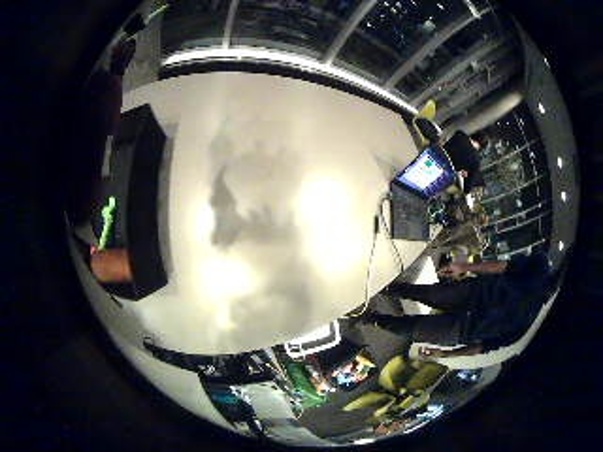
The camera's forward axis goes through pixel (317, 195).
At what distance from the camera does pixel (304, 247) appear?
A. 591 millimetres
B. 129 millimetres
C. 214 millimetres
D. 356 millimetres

D

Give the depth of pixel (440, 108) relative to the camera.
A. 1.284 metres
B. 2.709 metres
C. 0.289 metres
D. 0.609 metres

B

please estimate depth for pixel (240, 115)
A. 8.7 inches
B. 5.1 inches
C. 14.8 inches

C

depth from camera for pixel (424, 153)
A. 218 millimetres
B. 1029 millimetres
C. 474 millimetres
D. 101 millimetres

C

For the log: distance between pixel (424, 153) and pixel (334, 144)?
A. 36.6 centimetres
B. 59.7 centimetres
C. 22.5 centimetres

A

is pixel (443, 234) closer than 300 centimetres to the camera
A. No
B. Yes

B

